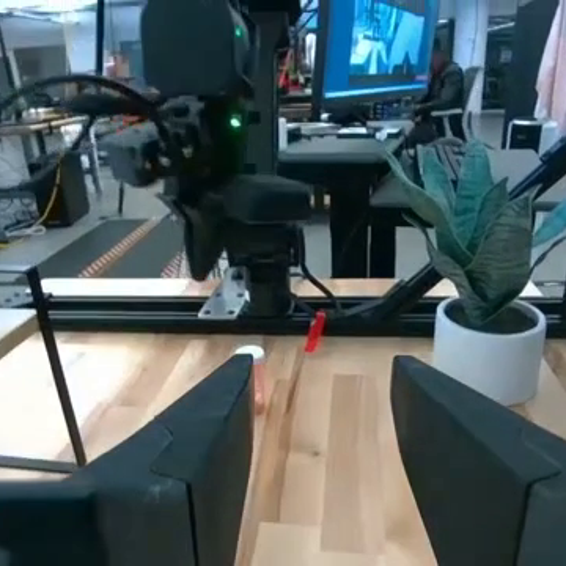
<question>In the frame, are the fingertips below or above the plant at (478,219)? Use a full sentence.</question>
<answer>In the frame, the fingertips are below the plant at (478,219).</answer>
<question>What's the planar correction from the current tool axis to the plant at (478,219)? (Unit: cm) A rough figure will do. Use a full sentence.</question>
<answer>To line the gripper up with the plant at (478,219) in its own frame, it should move 16cm right and 4cm down.</answer>
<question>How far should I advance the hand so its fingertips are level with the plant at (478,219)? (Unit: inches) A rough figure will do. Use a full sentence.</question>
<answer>In the pointing direction, the distance still to close between the jaws and the plant at (478,219) is 13in.</answer>
